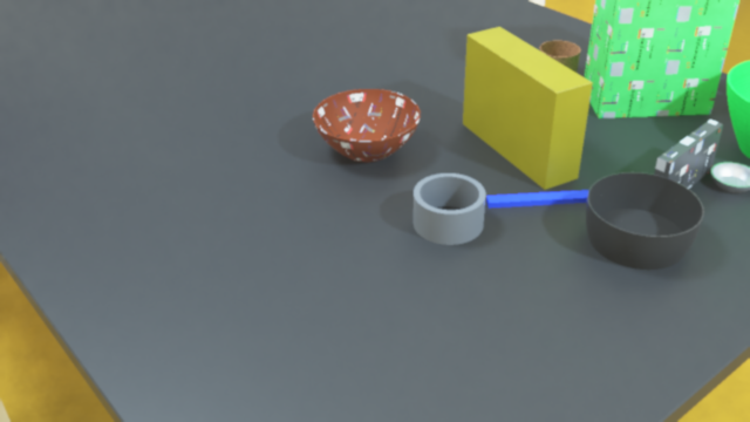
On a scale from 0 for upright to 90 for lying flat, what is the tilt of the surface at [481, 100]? 0 deg
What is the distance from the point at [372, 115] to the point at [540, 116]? 28.4 centimetres
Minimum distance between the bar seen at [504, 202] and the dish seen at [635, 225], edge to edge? 2.5 centimetres
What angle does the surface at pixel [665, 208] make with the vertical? 13 deg
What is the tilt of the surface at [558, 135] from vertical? 0 deg
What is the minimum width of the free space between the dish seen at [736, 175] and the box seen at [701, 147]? 0.6 centimetres
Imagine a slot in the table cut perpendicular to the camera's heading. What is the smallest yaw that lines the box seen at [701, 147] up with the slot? 44 deg
